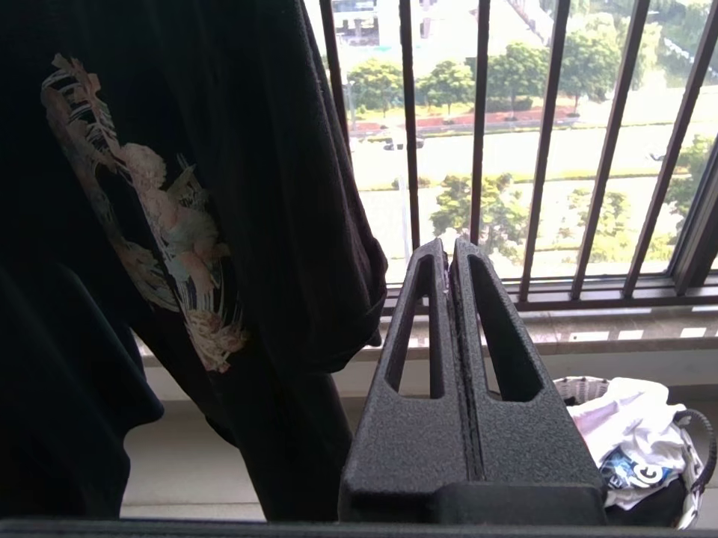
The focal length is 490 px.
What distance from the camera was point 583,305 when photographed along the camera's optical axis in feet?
3.716

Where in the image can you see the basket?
(704, 441)

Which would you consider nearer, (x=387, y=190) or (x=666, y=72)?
(x=666, y=72)

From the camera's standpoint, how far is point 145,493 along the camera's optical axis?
1272mm

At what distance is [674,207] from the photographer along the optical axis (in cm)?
102.6

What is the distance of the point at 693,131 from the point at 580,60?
0.975ft

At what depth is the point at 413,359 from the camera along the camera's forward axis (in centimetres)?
113.7

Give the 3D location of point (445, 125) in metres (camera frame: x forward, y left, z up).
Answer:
(0.919, -0.165, 0.274)

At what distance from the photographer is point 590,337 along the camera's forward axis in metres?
1.112

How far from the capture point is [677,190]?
3.262 ft

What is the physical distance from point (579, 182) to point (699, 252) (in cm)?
36.5

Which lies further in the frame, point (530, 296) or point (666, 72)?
point (530, 296)

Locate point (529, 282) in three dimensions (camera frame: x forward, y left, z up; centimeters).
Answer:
(111.5, -40.2, -3.3)

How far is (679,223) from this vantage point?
41.75 inches

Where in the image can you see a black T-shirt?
(149, 187)

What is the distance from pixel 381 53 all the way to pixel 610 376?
0.946 meters

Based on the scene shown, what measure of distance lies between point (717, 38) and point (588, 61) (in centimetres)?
21.8

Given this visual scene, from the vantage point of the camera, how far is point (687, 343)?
1077mm
